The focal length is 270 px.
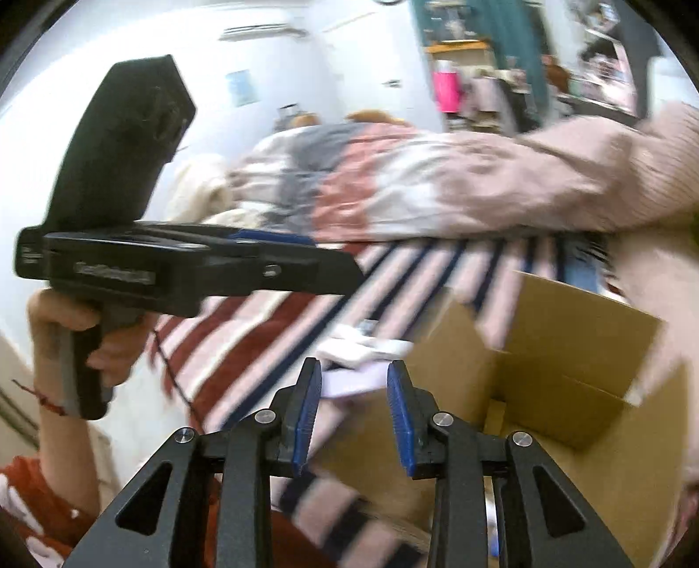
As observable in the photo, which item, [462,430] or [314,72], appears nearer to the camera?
[462,430]

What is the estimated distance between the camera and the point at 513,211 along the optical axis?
395 mm

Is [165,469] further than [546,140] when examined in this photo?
No

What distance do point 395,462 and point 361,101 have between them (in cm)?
359.5

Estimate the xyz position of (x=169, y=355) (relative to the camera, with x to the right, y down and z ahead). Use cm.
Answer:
(-38.7, 14.7, 47.4)

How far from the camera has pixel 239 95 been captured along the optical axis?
1.997 metres

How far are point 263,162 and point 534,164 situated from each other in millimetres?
756

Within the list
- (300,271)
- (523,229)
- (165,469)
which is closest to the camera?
(165,469)

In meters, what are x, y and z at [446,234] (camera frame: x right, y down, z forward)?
(0.192, -0.100, 0.508)

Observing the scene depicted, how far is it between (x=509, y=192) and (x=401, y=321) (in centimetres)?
29.4

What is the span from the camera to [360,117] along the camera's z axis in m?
0.745

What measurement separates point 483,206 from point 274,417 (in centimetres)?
48.0

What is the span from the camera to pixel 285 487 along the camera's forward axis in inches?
9.23

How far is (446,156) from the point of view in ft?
1.703

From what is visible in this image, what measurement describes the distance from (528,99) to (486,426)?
2.644 metres

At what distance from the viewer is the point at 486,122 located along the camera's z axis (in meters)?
1.964

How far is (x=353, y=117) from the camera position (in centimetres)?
75.4

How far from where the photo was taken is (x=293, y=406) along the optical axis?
0.269 ft

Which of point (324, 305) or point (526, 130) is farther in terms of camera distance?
point (526, 130)

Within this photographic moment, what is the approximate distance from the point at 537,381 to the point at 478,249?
360mm

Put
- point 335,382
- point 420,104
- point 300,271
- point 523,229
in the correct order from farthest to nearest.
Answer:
1. point 420,104
2. point 523,229
3. point 335,382
4. point 300,271

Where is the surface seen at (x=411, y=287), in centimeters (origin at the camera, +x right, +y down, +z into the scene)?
(10.6, 0.5, 45.5)

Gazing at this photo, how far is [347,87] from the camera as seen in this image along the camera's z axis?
9.064ft
